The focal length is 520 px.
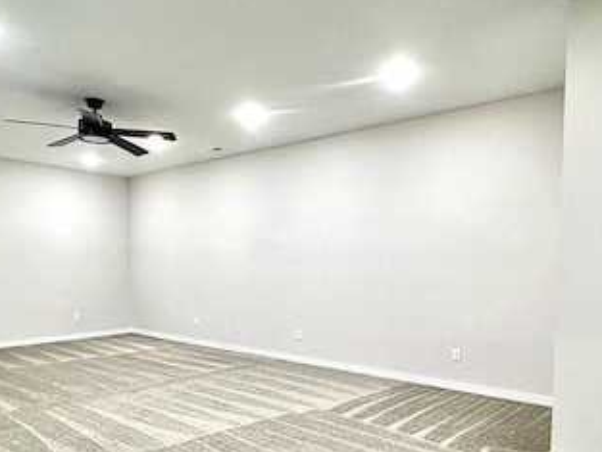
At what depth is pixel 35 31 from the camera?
3768 millimetres

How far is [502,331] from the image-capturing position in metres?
4.82

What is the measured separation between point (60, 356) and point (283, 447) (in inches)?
180

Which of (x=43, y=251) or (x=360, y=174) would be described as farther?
(x=43, y=251)

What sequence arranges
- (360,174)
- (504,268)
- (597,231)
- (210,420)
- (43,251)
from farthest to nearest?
(43,251)
(360,174)
(504,268)
(210,420)
(597,231)

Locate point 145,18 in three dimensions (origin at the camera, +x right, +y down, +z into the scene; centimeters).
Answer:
(-99, -129, 359)

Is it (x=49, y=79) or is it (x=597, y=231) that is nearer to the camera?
(x=597, y=231)

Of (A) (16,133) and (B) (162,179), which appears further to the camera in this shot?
(B) (162,179)

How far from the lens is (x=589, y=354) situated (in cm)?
292

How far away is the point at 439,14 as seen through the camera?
3.49m

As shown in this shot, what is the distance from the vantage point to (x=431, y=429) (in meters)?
3.82

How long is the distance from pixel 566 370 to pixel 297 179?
4.39 metres

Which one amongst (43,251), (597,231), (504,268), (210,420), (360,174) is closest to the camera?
(597,231)

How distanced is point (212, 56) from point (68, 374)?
3.88 metres

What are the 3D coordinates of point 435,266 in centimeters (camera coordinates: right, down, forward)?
(141, 45, 537)

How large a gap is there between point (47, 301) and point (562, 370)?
294 inches

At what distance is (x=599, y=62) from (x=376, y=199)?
10.0 feet

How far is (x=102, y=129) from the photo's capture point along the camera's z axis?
16.1ft

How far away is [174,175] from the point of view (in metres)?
8.51

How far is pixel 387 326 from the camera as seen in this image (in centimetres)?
572

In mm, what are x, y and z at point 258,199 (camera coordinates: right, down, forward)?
(-563, -311, 7254)

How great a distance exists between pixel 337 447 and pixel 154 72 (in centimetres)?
330

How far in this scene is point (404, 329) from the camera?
5557 millimetres
